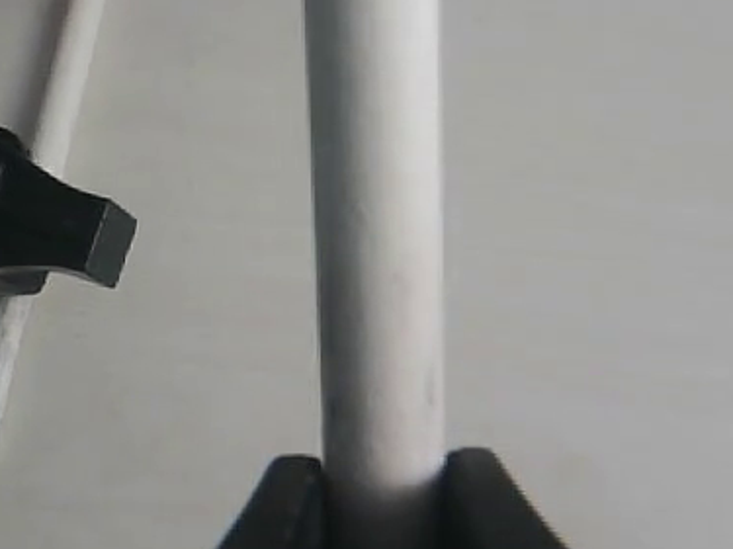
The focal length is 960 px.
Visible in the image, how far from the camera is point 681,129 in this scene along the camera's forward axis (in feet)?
1.288

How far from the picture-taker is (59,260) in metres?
0.271

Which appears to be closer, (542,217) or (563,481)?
(563,481)

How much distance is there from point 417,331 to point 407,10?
3.3 centimetres

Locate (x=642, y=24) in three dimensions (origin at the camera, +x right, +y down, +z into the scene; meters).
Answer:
(0.117, -0.106, 0.409)

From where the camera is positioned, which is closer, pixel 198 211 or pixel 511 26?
pixel 198 211

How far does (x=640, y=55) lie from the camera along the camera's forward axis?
40.4 centimetres

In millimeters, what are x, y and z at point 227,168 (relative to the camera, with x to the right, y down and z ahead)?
(-55, -42, 378)

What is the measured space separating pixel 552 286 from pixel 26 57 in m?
0.229

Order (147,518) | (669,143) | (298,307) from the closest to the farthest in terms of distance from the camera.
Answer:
(147,518), (298,307), (669,143)

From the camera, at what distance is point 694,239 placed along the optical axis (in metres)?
0.376

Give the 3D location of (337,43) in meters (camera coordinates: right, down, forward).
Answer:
(-0.003, -0.023, 0.095)

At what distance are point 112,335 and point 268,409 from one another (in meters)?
0.064

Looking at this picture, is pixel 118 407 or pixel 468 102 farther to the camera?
pixel 468 102

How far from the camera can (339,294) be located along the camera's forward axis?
0.101m

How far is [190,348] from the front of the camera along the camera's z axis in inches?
13.89

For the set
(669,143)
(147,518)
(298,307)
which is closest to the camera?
(147,518)

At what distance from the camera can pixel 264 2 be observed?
405 mm

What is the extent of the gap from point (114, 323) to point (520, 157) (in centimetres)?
17.0

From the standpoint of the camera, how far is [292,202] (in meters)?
0.374

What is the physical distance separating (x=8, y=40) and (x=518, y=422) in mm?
254

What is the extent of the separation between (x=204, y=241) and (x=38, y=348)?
0.234 ft

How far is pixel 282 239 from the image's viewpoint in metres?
0.369
